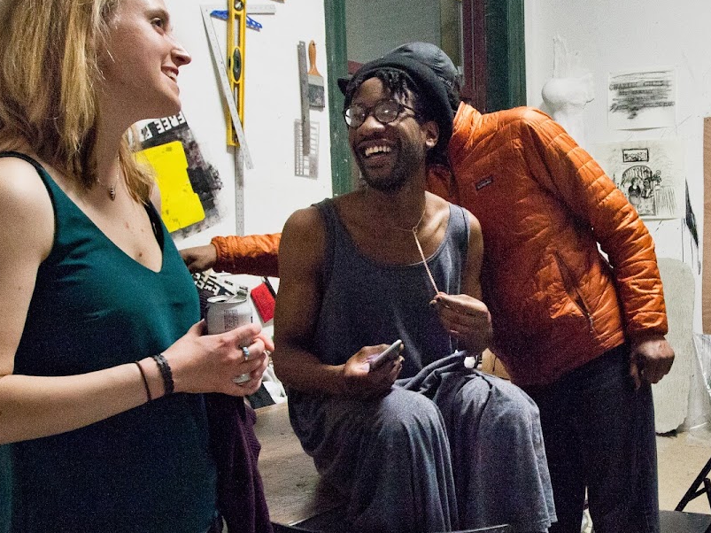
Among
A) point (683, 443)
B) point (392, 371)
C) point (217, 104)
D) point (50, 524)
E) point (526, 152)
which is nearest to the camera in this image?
point (50, 524)

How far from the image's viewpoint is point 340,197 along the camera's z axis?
4.97 feet

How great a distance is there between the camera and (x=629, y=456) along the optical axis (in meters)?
1.76

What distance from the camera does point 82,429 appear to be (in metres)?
0.90

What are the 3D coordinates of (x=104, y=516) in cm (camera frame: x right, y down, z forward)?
(-31, 31, 90)

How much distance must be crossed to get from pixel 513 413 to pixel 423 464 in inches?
8.0

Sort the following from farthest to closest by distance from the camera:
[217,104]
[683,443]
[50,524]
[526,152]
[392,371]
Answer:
[683,443] → [217,104] → [526,152] → [392,371] → [50,524]

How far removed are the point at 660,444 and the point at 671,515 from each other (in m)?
1.80

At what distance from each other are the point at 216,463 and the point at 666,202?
3.38 m

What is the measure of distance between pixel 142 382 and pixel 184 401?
0.39ft

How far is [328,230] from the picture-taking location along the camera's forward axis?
143cm

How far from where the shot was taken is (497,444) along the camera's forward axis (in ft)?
4.39

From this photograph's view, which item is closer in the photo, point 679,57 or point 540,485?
point 540,485

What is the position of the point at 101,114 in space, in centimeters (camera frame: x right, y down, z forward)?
(-33, -20, 95)

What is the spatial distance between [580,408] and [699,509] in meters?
1.62

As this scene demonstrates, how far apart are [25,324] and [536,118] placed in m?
1.29

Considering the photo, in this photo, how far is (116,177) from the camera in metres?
1.03

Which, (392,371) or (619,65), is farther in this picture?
(619,65)

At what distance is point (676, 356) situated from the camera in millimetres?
3837

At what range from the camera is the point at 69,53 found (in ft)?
2.92

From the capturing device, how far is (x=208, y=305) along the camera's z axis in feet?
3.17

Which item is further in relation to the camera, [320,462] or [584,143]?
[584,143]

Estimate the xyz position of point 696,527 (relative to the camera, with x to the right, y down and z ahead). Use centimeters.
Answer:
(90, 69, 197)
